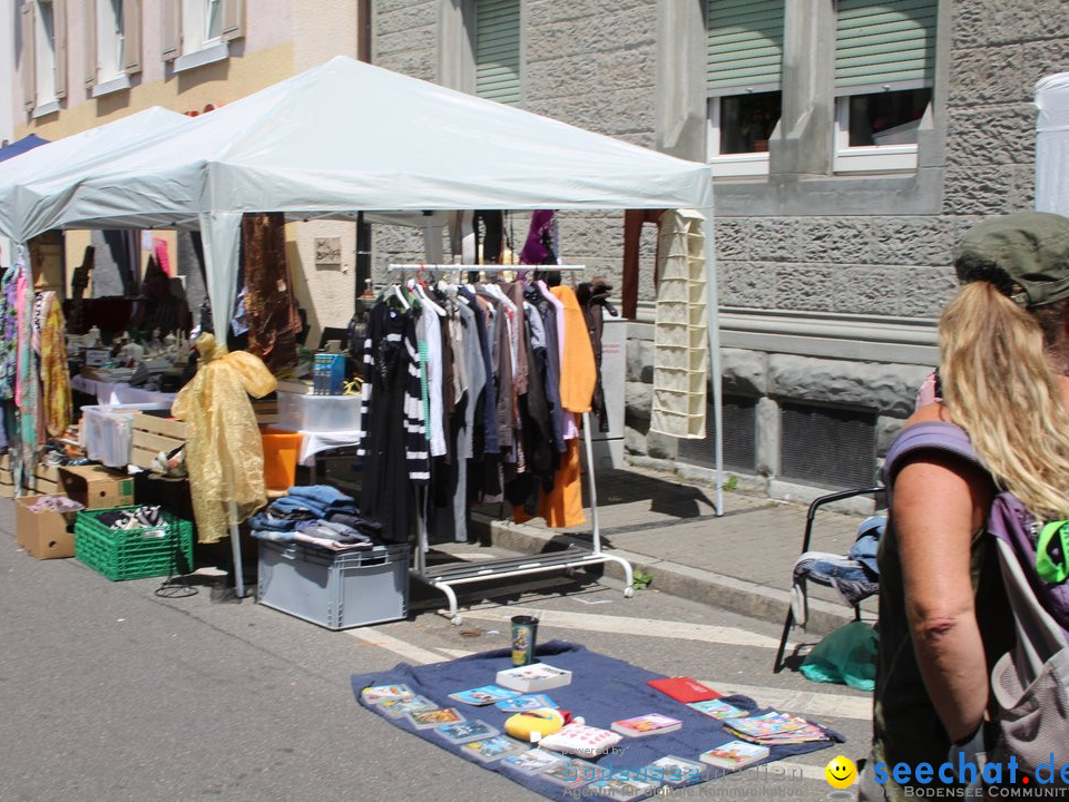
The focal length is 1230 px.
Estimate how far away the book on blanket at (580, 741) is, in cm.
493.4
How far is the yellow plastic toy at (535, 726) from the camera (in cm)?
512.5
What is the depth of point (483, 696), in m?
5.547
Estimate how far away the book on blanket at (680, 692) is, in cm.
561.3
